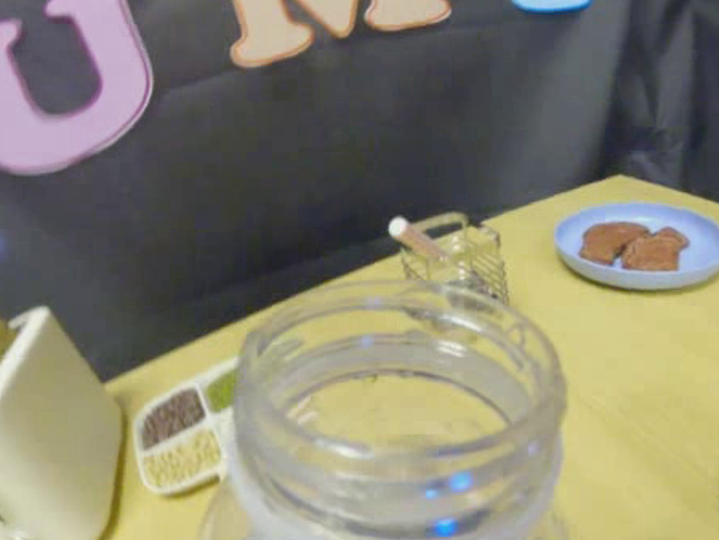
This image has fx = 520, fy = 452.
Between the spot at column 626, row 358 and the spot at column 36, row 407, the more distant from the lens is the spot at column 626, row 358.
The direct distance between the spot at column 349, row 88 and the spot at column 205, row 473 works out to 62 cm.
Out of the spot at column 349, row 88 and the spot at column 205, row 473, the one further from the camera is the spot at column 349, row 88.
The spot at column 200, row 31 has a depth from the camera of 64 cm.
The segment joining the spot at column 36, row 407 and the spot at column 200, row 31 has a length of 58 cm.
Between the spot at column 626, row 358 and the spot at column 519, row 199, the distance is 53 cm.
The depth at the spot at column 455, row 15 is 75 cm.
Relative to the camera, the spot at column 519, row 199 sits at a depth of 87 cm.
